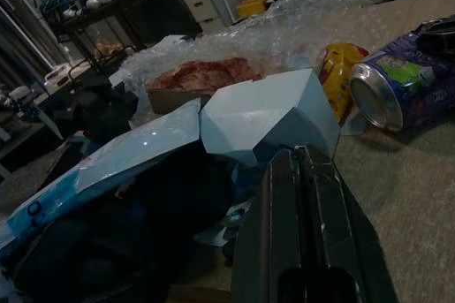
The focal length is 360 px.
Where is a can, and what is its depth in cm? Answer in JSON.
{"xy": [403, 87], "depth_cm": 24.3}
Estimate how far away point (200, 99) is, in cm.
30.3
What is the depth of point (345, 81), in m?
0.298
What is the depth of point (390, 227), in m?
0.209
